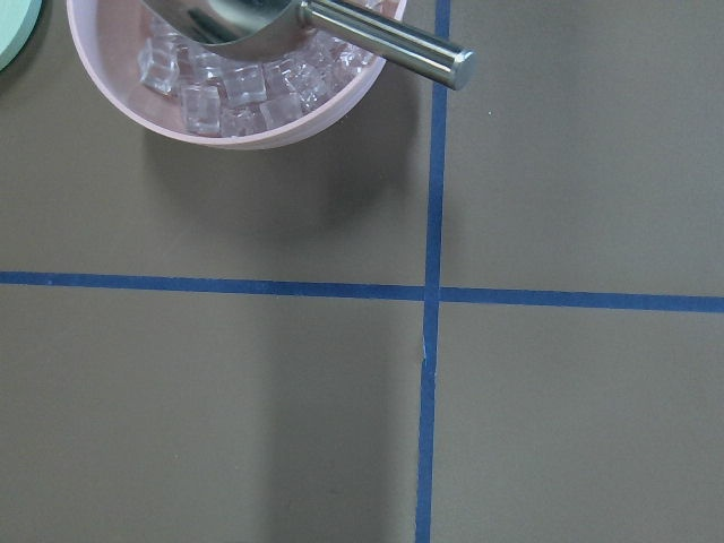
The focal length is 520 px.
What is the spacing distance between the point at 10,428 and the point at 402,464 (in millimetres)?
299

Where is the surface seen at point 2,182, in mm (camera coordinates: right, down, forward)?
(-284, -69, 411)

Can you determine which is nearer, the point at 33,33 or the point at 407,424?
the point at 407,424

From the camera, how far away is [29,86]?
41.2cm

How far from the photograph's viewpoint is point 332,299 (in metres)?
0.369

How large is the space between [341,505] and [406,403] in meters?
0.084

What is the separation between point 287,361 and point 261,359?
19 mm

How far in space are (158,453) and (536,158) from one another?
33.9 cm

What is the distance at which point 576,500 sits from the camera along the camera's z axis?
340 mm

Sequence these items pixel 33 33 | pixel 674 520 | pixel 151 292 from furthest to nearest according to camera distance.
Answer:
pixel 33 33 > pixel 151 292 > pixel 674 520

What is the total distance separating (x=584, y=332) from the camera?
34.4cm

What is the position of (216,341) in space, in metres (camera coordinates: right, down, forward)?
(-0.106, 0.052, 0.379)

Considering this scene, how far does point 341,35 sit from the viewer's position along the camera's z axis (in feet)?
0.896

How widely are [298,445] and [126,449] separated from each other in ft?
0.427

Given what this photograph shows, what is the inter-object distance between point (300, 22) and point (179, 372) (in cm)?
25.2

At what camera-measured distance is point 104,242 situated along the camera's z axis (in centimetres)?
39.6

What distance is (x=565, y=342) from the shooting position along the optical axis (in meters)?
0.346

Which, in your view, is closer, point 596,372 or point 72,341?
point 596,372

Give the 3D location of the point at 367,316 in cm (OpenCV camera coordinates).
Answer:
(0.3, 3.2, 36.5)

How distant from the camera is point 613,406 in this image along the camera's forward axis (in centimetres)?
34.0

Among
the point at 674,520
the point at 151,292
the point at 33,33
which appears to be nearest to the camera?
the point at 674,520

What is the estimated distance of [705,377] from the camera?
333 millimetres

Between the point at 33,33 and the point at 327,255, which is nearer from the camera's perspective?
the point at 327,255
